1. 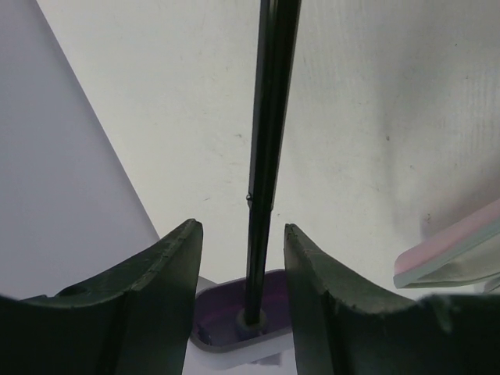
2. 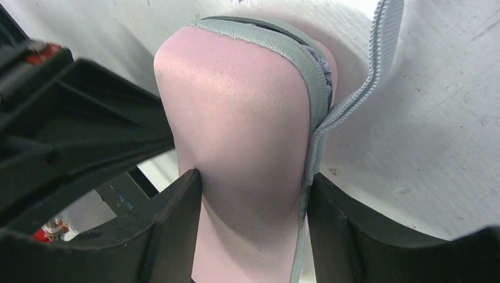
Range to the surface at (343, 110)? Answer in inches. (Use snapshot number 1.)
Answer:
9.9 inches
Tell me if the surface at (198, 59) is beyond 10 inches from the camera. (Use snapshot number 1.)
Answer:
Yes
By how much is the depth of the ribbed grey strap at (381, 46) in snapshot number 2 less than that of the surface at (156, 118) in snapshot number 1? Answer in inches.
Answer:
12.3 inches
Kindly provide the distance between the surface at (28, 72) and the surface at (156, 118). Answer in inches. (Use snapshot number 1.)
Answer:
7.6 inches
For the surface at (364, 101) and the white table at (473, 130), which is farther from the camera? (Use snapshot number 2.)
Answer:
The surface at (364, 101)
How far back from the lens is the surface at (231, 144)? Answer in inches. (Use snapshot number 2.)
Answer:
4.6 inches
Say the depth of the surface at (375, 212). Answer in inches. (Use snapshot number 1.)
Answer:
11.2 inches
